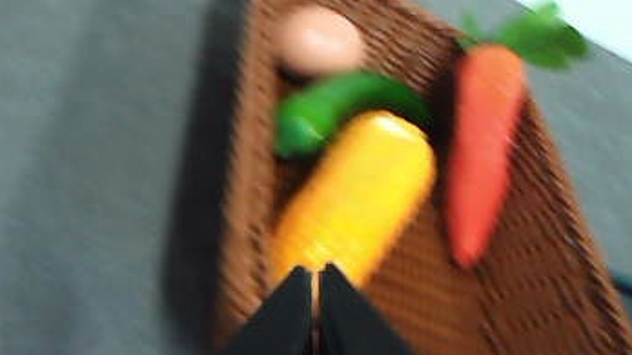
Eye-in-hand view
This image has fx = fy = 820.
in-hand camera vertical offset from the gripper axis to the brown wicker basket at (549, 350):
0.17 metres down
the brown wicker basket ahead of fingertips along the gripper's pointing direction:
0.20 metres
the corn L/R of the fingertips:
right
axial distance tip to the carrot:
0.31 metres
